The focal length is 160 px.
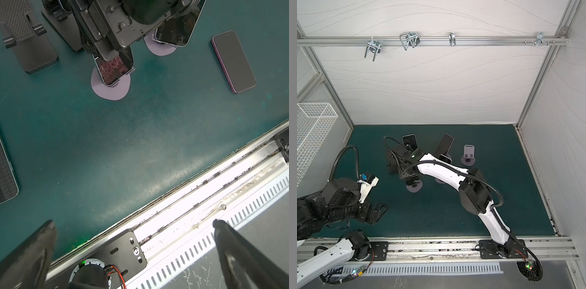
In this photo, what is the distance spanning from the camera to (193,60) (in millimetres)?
395

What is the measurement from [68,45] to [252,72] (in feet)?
1.49

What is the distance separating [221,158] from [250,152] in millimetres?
83

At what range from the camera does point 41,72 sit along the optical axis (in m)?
0.31

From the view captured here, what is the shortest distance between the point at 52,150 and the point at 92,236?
170 millimetres

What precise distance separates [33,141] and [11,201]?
0.344ft

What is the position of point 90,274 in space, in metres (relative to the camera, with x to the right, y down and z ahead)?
(-0.085, 0.189, 0.253)

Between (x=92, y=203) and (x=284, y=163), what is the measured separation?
0.46 metres

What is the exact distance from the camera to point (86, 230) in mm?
300

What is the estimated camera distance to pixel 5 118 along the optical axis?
0.29 metres

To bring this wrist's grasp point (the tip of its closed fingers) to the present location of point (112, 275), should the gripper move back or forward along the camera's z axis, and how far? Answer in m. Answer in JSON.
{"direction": "forward", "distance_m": 0.159}

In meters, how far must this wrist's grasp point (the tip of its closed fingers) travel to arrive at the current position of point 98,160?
0.24

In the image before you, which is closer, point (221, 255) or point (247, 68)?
point (221, 255)

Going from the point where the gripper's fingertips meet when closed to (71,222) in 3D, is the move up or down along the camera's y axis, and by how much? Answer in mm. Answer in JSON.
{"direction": "down", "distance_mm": 86}

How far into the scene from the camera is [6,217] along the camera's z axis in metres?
0.27

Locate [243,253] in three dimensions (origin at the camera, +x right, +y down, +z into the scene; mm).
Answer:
(44, 46, 77)

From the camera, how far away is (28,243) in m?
0.07

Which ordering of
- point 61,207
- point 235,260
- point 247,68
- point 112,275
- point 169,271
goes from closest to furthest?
point 235,260, point 112,275, point 61,207, point 169,271, point 247,68

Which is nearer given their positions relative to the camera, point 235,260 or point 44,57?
point 235,260

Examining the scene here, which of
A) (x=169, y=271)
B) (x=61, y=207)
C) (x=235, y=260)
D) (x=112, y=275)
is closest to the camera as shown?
(x=235, y=260)

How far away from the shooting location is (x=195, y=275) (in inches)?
13.14

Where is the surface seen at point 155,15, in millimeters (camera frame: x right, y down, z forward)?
(10, -112, 147)

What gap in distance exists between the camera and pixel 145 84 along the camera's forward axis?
0.36 meters

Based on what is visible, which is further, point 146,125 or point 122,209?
point 146,125

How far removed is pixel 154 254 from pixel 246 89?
415 mm

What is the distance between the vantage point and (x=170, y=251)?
1.080 feet

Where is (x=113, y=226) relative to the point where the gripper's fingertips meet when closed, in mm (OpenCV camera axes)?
(-53, 98, 217)
